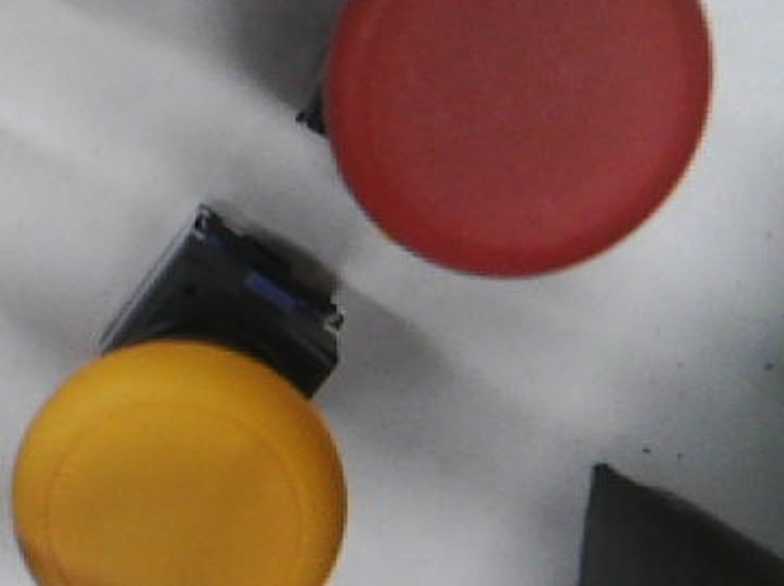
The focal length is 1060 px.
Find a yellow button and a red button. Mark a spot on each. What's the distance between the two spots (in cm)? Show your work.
Yellow button: at (179, 480), depth ~ 11.9 cm
Red button: at (520, 72), depth ~ 10.6 cm
Gap in the image plane ~ 5.5 cm
Depth gap = 11.9 - 10.6 = 1.3 cm
Straight-line distance = sqrt(gap in the image plane**2 + depth gap**2) = sqrt(5.5**2 + 1.3**2) = 5.7 cm
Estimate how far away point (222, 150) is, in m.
0.183
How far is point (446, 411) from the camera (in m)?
0.196
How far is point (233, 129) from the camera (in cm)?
18.2
